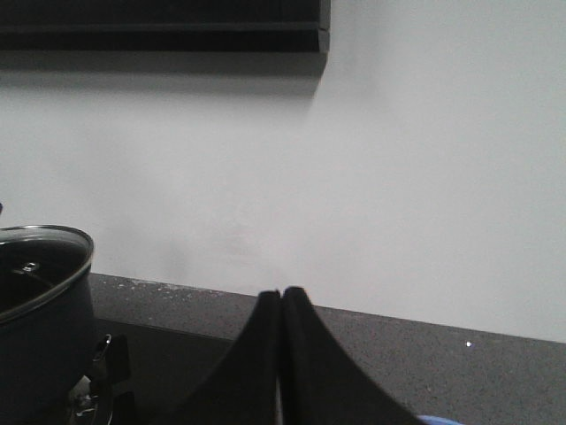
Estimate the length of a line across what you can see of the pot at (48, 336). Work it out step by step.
Physical span ≈ 15.4 cm
Edge pixels: (48, 226), (48, 405)
Span in the image = 405 − 226 = 179 px
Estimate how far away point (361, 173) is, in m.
0.492
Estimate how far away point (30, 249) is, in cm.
37.7
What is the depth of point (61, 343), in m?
0.315
